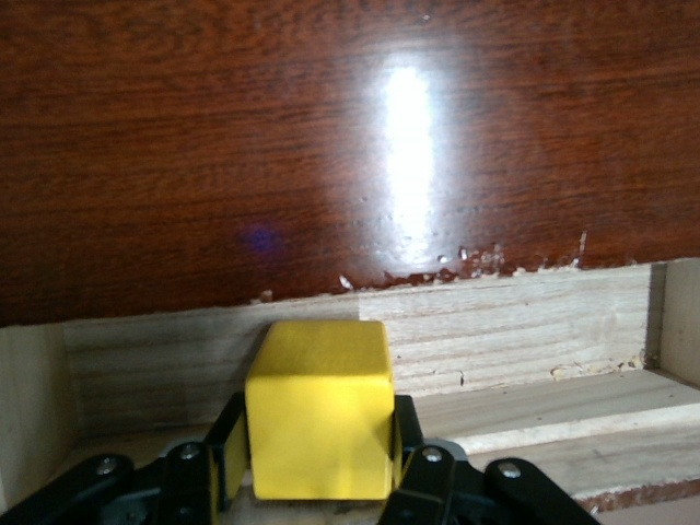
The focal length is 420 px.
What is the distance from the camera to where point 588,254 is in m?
0.122

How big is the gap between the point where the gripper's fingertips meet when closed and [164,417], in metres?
0.084

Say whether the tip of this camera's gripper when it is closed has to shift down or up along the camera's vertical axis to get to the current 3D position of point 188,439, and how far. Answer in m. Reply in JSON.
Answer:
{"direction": "down", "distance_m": 0.020}

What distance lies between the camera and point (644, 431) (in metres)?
0.192

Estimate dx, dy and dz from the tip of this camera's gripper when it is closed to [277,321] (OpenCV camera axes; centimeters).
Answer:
(-2.2, -3.5, 2.2)

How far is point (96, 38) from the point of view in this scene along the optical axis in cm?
9.6

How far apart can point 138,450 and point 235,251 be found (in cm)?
13.2

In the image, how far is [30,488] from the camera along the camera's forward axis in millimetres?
154

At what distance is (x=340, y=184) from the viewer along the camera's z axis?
109mm

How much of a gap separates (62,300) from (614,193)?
0.492 ft

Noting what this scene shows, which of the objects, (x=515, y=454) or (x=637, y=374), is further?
(x=637, y=374)

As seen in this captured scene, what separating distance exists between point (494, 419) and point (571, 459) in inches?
1.33

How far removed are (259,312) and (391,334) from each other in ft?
0.210

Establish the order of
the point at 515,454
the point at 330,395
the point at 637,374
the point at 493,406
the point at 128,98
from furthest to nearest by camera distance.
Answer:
1. the point at 637,374
2. the point at 493,406
3. the point at 515,454
4. the point at 330,395
5. the point at 128,98

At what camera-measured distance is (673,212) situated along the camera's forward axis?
0.410ft

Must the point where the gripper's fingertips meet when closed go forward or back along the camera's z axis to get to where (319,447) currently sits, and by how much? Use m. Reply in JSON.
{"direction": "back", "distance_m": 0.021}

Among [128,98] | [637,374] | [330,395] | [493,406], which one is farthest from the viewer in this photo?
[637,374]

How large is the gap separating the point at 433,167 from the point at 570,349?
165 mm

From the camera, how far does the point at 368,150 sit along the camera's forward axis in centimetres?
10.9

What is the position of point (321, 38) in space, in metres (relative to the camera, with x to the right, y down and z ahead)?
(-0.008, -0.055, 0.104)

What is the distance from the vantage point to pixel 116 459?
11.0 centimetres

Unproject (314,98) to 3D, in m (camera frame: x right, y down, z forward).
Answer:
(-0.010, -0.041, 0.105)

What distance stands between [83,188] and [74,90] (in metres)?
0.022

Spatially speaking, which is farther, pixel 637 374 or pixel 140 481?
pixel 637 374

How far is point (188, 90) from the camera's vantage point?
0.101m

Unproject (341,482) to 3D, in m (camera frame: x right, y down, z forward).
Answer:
(-0.004, 0.076, 0.146)
